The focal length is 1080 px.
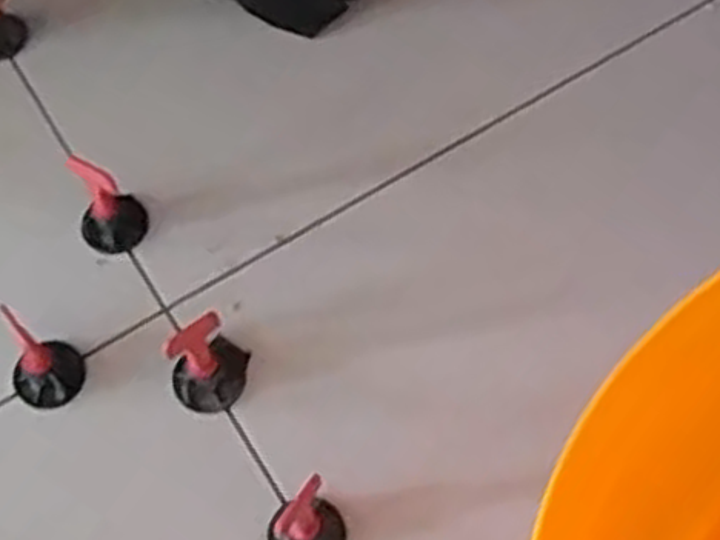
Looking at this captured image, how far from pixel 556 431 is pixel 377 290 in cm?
10.1

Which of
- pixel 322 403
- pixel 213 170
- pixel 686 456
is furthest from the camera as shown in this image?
pixel 213 170

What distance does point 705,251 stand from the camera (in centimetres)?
50.2

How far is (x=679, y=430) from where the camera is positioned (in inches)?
11.14

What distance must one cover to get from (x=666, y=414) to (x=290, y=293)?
24.0 cm

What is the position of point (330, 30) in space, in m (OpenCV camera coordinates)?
(-0.016, -0.125, 0.554)

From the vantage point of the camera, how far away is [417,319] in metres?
0.49

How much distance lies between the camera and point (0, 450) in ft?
1.53

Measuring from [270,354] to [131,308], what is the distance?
67 mm

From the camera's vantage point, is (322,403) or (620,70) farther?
(620,70)

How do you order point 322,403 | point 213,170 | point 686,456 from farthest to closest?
1. point 213,170
2. point 322,403
3. point 686,456

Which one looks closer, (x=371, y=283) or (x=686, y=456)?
(x=686, y=456)

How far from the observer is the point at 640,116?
537 mm

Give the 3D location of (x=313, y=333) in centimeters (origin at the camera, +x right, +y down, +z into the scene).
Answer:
(-2.1, 2.7, 48.4)

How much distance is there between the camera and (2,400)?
0.47 metres

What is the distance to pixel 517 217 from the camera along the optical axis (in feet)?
1.67

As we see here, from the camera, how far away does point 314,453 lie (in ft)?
1.52

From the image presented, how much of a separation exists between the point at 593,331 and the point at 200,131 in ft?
0.70

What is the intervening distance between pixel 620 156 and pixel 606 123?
1.9 cm

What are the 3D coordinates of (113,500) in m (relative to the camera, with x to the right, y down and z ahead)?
(-0.106, 0.099, 0.471)

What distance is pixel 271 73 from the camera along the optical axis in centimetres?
54.7

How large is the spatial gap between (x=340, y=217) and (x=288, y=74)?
8.9 centimetres

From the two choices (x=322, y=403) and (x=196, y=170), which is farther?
(x=196, y=170)
